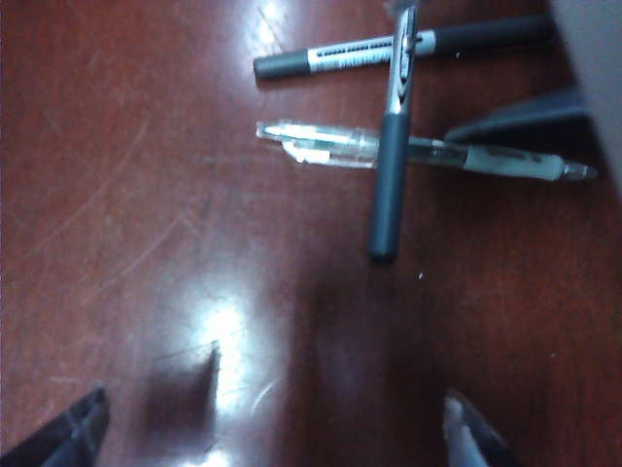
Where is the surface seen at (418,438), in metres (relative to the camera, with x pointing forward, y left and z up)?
(0.169, -0.038, -0.078)

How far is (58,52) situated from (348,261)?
6.03 inches

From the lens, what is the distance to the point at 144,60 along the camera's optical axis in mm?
191

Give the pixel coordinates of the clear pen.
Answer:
(429,154)

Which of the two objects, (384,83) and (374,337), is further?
(384,83)

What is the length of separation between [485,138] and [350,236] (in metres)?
0.063

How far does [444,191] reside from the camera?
0.614 feet

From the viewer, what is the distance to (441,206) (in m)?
0.186

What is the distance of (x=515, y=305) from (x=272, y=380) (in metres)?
0.102

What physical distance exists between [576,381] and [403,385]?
6.9 centimetres

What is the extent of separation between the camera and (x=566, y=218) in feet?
0.615

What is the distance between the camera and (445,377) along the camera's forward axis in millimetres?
174

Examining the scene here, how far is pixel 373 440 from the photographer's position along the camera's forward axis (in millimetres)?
168

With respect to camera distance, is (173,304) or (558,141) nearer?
(558,141)

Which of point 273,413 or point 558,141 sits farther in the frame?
point 273,413

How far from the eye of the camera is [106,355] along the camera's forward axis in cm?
17.0

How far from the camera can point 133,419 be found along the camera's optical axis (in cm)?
16.6

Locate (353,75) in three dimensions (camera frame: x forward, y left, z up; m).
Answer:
(0.195, -0.015, 0.070)
